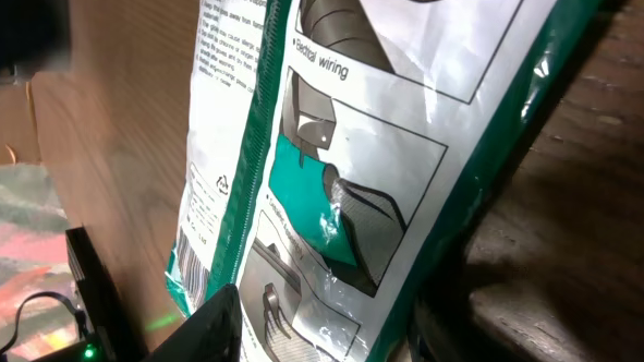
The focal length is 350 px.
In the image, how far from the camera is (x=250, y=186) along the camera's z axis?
115 mm

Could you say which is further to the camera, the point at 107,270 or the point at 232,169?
the point at 107,270

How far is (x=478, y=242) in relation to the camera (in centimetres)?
8.1

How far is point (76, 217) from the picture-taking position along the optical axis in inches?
19.29

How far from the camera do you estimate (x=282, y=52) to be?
92mm

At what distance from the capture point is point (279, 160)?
0.097m

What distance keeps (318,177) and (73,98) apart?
0.414 meters

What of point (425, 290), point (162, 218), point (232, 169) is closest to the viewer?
point (425, 290)

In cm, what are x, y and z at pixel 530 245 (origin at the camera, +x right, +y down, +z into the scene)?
(4.3, 1.3, 7.4)

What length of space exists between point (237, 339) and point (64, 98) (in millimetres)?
463

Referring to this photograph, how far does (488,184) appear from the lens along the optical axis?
7.3cm

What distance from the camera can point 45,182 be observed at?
0.744m

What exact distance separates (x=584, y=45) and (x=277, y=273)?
0.089 m

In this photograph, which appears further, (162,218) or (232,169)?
(162,218)

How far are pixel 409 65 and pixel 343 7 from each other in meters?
0.021

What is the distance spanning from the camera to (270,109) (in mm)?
102

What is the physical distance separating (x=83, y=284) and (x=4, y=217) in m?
0.539

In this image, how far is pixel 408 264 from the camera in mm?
77

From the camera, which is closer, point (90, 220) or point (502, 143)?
point (502, 143)

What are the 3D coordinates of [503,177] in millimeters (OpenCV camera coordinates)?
(39, -1, 75)

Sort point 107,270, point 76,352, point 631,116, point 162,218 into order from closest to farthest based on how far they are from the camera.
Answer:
1. point 631,116
2. point 162,218
3. point 76,352
4. point 107,270

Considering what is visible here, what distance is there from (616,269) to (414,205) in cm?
3.7

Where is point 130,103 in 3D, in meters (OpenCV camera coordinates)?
(-0.134, -0.055, 0.244)
